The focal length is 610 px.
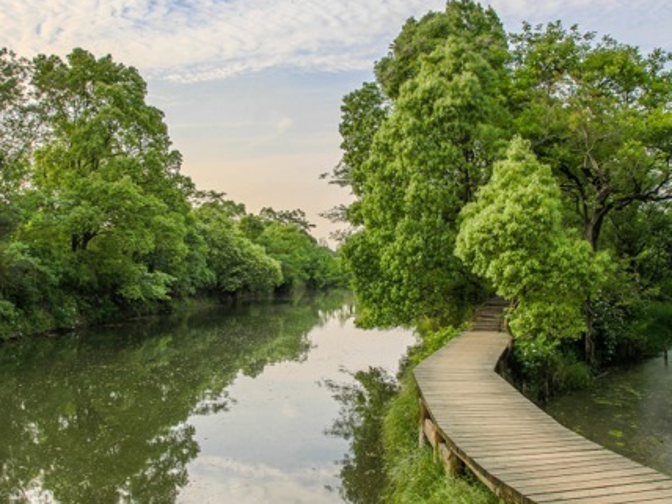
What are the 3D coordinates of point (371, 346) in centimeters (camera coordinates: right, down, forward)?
(137, 359, 2349)

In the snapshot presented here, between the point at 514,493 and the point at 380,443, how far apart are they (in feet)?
18.3

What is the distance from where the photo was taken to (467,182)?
618 inches

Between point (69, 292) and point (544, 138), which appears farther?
point (69, 292)

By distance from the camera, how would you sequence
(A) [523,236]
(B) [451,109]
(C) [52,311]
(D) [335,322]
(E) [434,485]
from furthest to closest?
(D) [335,322] > (C) [52,311] > (B) [451,109] > (A) [523,236] > (E) [434,485]

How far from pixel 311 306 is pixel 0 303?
85.6 feet

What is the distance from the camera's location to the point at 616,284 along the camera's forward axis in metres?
15.0

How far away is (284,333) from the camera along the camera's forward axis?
2784cm

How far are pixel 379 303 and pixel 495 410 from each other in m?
8.56

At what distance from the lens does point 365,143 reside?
2052cm

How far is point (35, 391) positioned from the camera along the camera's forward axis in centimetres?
1536

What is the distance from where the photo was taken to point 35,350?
2194cm

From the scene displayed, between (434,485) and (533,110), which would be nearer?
(434,485)

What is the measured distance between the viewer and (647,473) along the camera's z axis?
17.8 feet

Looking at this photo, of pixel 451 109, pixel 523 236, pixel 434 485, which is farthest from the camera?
pixel 451 109

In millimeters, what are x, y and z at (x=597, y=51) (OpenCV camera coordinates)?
(7163, -5502, 16464)

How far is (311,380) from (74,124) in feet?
65.9

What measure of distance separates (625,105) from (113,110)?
21.8m

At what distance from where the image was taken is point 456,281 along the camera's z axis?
1580cm

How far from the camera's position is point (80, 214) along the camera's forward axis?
2609cm

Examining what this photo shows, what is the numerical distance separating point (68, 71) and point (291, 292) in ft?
133

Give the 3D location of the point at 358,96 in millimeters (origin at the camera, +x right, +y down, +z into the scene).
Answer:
(802, -5363, 21047)

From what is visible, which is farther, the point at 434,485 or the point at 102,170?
the point at 102,170
